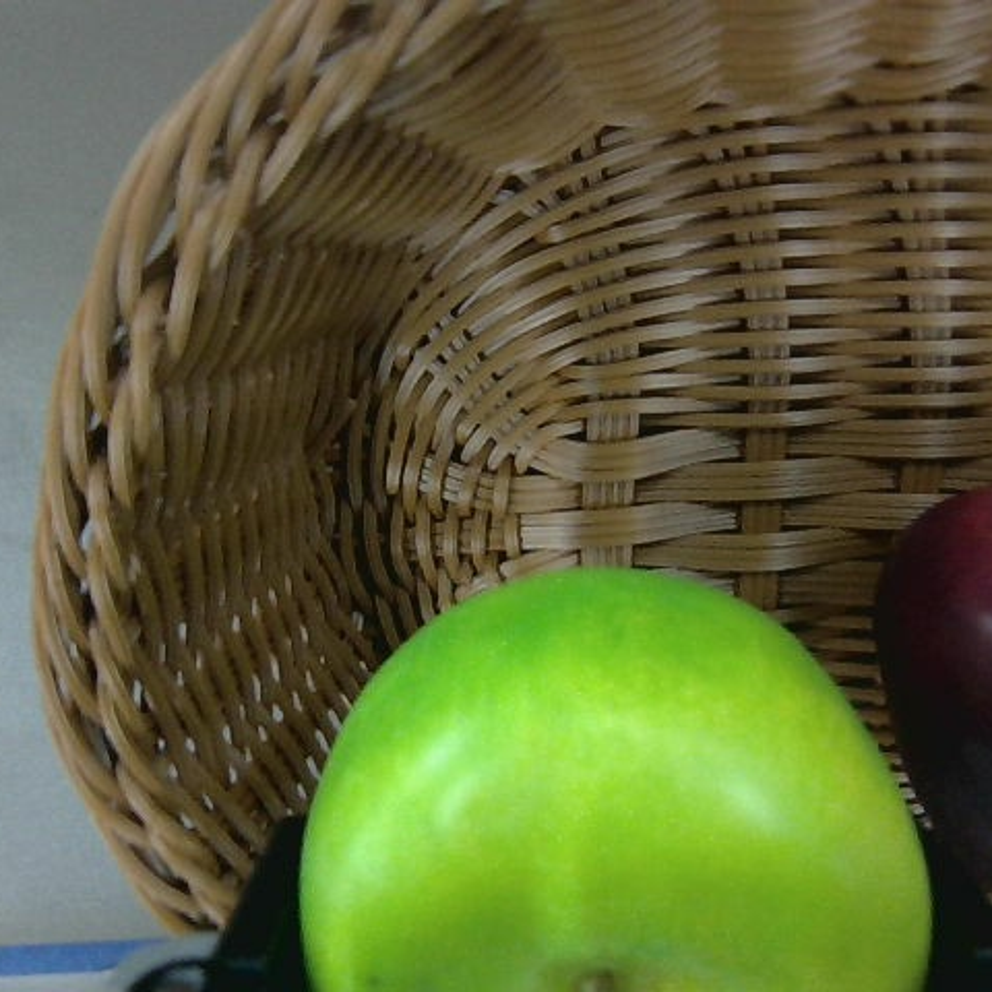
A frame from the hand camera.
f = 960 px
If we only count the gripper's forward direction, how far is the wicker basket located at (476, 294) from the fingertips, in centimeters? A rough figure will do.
5

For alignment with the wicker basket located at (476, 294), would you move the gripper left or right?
left

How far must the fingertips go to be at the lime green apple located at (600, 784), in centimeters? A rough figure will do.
6

